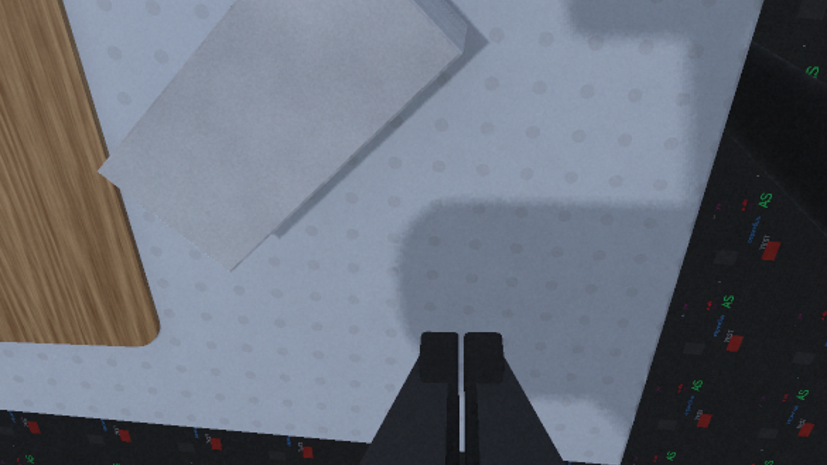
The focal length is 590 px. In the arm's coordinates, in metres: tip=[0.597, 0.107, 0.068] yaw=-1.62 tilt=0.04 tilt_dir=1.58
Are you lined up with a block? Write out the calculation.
Block: at (289, 85)
Going straight down, the gripper lands at: (472, 154)
Offset right in the image ≈ -0.051 m
Offset up in the image ≈ 0.037 m
Image right, in the arm's axes = (cos(yaw), sin(yaw)) = (cos(-1.62), sin(-1.62)) = (-0.049, -0.999)
Image up, in the arm's axes = (-sin(yaw), cos(yaw)) = (0.999, -0.049)
Move = offset right × image right + offset up × image up = -0.051 × (-0.049, -0.999) + 0.037 × (0.999, -0.049) = (0.039, 0.049) m
New position = tip + move = (0.597, 0.107) + (0.039, 0.049) = (0.636, 0.156) m
Length of the move = √(0.039² + 0.049²) = 0.063 m
Lined up (within 0.02 m)? 0.063 ≥ 0.02, so no
